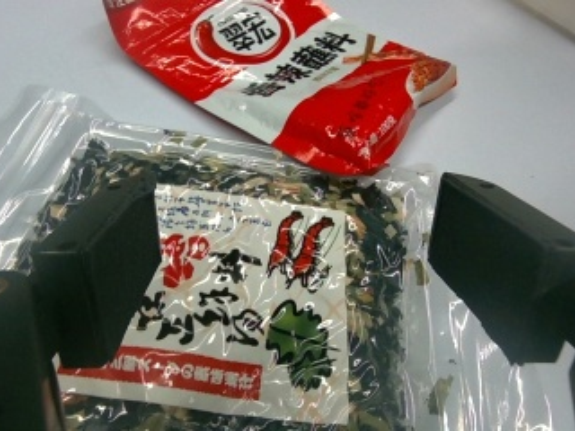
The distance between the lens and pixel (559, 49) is 33.5 centimeters.
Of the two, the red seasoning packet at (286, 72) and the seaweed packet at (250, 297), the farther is the red seasoning packet.
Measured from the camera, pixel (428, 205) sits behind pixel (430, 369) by 4.8 centimeters.
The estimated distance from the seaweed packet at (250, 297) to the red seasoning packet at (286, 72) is 16.5 centimeters.
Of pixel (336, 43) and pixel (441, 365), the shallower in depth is pixel (441, 365).
